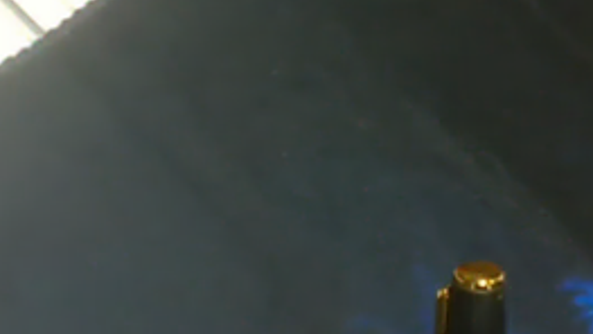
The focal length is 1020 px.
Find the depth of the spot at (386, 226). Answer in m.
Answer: 0.48 m.
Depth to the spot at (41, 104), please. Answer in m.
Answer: 0.46 m.
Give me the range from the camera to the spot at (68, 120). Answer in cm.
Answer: 46 cm.
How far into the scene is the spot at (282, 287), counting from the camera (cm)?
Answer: 45 cm.
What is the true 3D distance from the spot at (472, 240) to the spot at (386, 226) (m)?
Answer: 0.04 m.
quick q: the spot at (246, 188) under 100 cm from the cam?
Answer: Yes.
